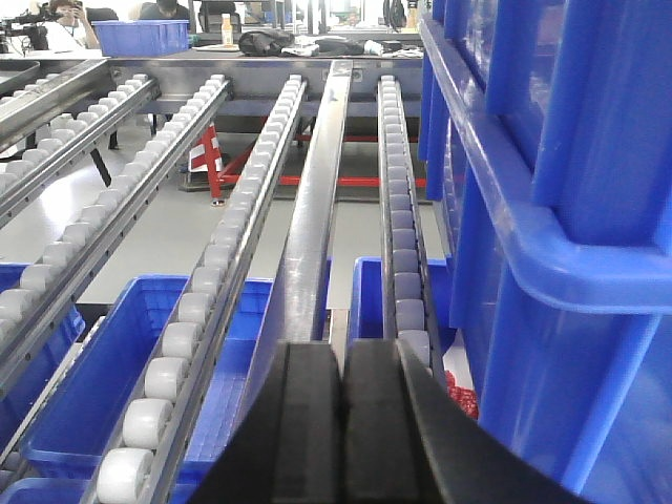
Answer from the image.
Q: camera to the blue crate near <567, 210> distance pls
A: 18.7 centimeters or so.
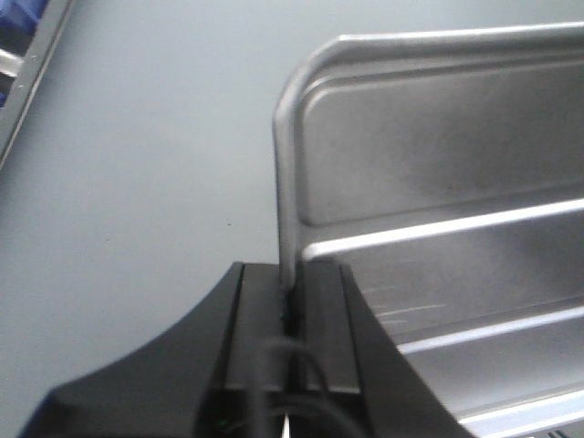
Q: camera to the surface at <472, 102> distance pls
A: 13.4 centimeters or so.
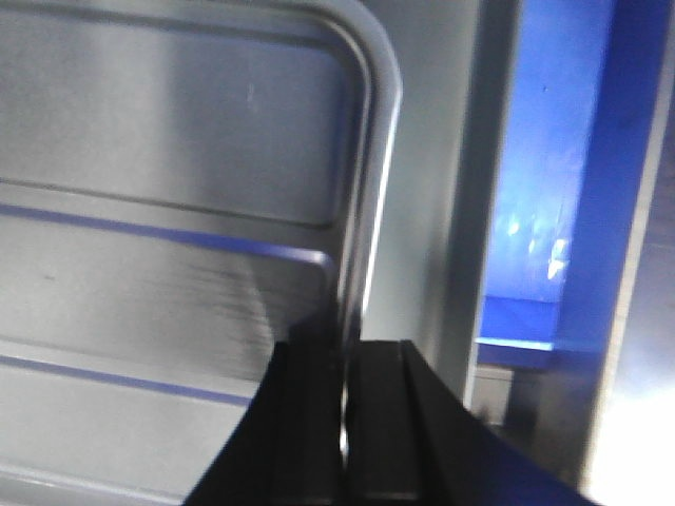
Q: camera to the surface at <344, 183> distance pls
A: 11.6 centimeters or so.
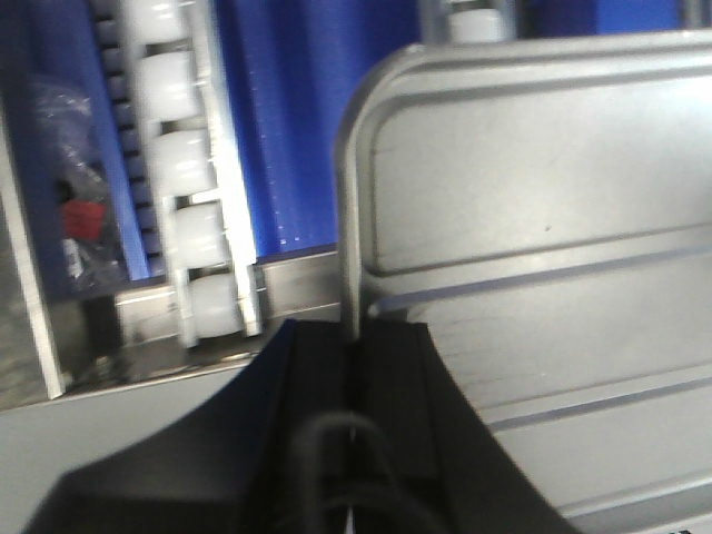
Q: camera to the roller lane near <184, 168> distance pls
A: 25.5 centimeters or so.
